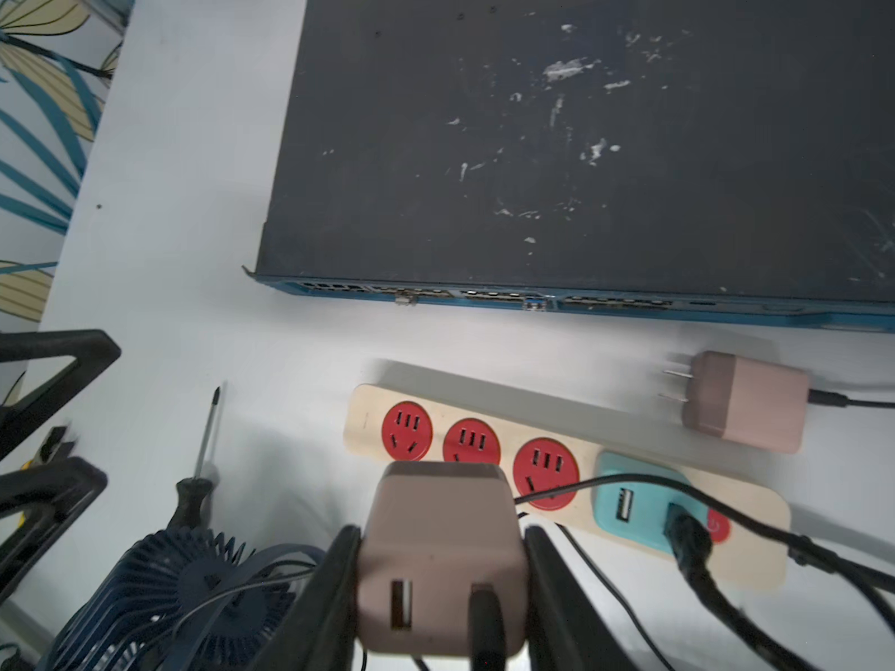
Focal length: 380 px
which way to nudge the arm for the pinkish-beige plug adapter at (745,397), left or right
right

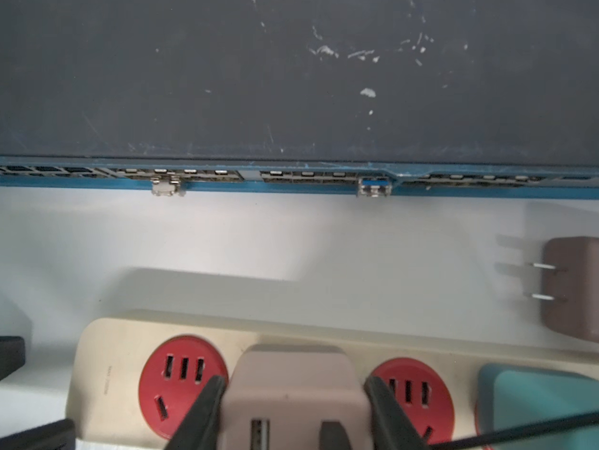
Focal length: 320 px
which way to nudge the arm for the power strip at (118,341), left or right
left

